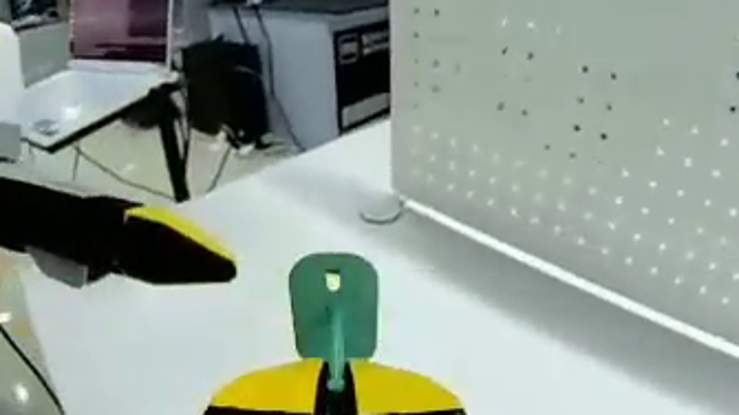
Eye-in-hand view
will need to grip the green hook at (334, 305), how wide is it
2.5 centimeters
Tell me the distance between the camera and the green hook at (334, 305).
12.6 centimeters
